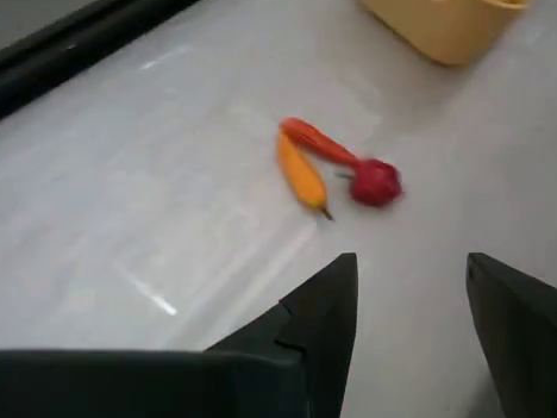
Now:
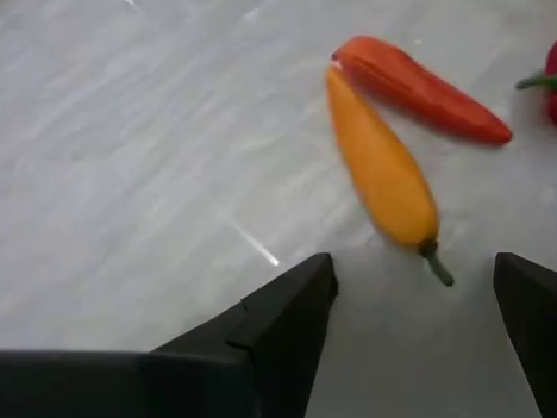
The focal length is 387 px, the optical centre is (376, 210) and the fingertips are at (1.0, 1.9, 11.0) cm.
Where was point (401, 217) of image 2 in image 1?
[310, 194]
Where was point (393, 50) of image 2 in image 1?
[306, 125]
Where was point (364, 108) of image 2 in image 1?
[294, 149]
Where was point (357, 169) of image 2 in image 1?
[291, 174]
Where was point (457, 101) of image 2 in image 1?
[334, 147]
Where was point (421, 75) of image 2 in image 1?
[319, 135]
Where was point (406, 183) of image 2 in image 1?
[312, 179]
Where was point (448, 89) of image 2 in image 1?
[330, 142]
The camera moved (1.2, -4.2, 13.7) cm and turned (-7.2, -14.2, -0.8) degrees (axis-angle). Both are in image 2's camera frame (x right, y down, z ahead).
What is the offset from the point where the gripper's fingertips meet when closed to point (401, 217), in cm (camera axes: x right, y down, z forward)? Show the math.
Same point in image 1: (310, 194)
Lens distortion: small
Corrected for the turn = (310, 194) rotated by (7.2, 14.2, 0.8) degrees = (407, 145)
Shift in y = 145 - 217 = -72 px
Pixels from centre = 145 - 210 = -65 px
Depth = (focal length · move down - pixels from centre · move ahead) / shift = (387 · (-4.2) - (-65) · 13.7) / (-72) = (-1625.4 - (-890.5)) / (-72) = -734.9 / (-72) = 10.2 cm
Right of the camera = (x - centre x) · depth / focal length = (401 - 376) · 10.2 / 387 = 0.7 cm
Down from the camera = (y - centre y) · depth / focal length = (217 - 210) · 10.2 / 387 = 0.2 cm
From the fingertips = (right, down, depth) - fingertips = (0.7, 0.2, 10.2) - (1.0, 1.9, 11.0) = (-0.3, -1.7, -0.8) cm
Is that point where the fingertips would close? no
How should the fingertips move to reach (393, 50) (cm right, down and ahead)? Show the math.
Same point in image 1: (306, 125)
Lens distortion: small
Corrected for the turn = (306, 125) rotated by (7.2, 14.2, 0.8) degrees = (404, 73)
Shift in y = 73 - 50 = 23 px
Pixels from centre = 73 - 210 = -137 px
Depth = (focal length · move down - pixels from centre · move ahead) / shift = (387 · (-4.2) - (-137) · 13.7) / 23 = (-1625.4 - (-1876.9)) / 23 = 251.5 / 23 = 10.9 cm
Right of the camera = (x - centre x) · depth / focal length = (393 - 376) · 10.9 / 387 = 0.5 cm
Down from the camera = (y - centre y) · depth / focal length = (50 - 210) · 10.9 / 387 = -4.5 cm
From the fingertips = (right, down, depth) - fingertips = (0.5, -4.5, 10.9) - (1.0, 1.9, 11.0) = (-0.5, -6.4, -0.1) cm
Is that point where the fingertips would close? no
